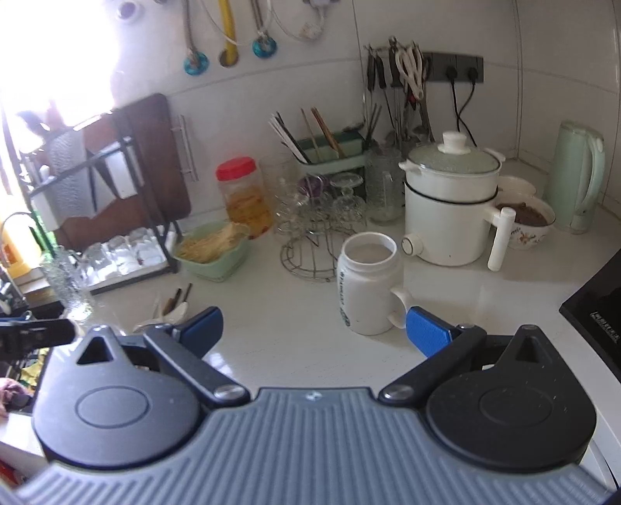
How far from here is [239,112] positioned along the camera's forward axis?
60.7 centimetres

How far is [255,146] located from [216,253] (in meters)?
0.289

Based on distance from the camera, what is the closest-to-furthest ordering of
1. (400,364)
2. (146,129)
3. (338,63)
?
(400,364) < (146,129) < (338,63)

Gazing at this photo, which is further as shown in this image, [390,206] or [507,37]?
[507,37]

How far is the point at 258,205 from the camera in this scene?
2.098 ft

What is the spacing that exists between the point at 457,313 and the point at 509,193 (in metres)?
0.335

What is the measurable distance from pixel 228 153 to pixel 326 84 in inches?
11.33

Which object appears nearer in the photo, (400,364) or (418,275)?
(400,364)

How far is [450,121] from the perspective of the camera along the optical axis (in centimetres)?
73.5

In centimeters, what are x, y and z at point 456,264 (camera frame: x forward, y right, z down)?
(47.0, 25.4, 4.6)

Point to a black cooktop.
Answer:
[598,306]

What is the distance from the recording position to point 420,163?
0.422 metres

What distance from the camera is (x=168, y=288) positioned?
1.770ft

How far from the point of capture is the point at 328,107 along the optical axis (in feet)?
2.137

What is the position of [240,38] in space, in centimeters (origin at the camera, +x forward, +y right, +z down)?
(50.5, -16.3, -44.1)

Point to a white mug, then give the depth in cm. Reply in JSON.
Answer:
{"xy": [366, 285], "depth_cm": 33.9}

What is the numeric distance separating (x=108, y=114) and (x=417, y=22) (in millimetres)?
782

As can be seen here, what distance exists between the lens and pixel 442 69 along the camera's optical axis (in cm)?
64.4

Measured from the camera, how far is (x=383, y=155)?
1.799 feet
